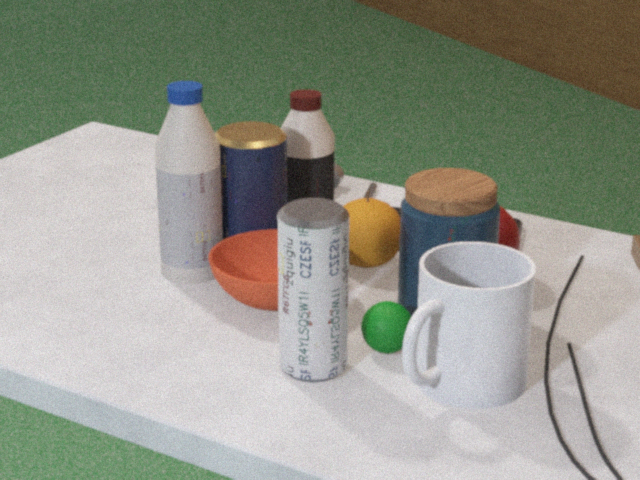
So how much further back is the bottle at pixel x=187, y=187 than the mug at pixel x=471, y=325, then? It's 18.2 cm deeper.
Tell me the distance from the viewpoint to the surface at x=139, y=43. The surface at x=139, y=43 sits about 494.9 cm away.
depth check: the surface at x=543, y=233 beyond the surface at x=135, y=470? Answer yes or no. no
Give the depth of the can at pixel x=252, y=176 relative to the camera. That's 110.7 cm.
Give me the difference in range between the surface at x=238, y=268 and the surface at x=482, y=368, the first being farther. 20.0 cm behind.
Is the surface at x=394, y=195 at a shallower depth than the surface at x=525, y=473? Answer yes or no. no
